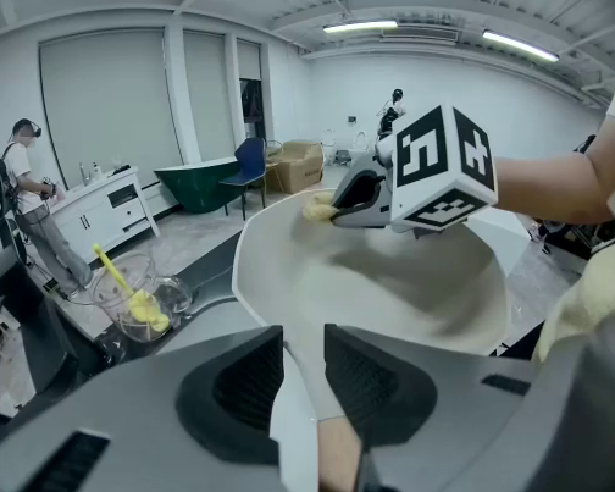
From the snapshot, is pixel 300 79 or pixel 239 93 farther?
pixel 300 79

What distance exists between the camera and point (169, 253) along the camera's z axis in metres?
1.538

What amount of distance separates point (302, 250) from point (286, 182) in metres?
2.422

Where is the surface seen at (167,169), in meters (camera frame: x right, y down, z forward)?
(-1.547, -0.844, 1.633)

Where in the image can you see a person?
(25, 177)

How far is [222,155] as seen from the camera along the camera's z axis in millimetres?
2817

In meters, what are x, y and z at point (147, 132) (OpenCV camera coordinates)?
(-2.086, -1.467, 1.664)

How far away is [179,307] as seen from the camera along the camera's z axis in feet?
0.701

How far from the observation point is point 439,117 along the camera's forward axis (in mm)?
92

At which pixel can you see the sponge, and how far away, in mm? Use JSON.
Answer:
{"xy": [315, 206], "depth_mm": 253}

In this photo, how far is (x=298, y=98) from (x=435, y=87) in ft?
9.920

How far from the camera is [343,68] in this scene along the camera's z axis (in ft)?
10.346

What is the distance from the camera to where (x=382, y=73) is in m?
2.890

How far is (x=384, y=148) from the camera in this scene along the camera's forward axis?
0.151 metres

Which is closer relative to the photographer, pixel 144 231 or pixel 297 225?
pixel 297 225

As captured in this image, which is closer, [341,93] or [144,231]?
[144,231]

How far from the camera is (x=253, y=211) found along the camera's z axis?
2181 millimetres

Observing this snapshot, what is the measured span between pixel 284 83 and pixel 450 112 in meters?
4.585

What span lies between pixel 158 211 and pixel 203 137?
4.477ft
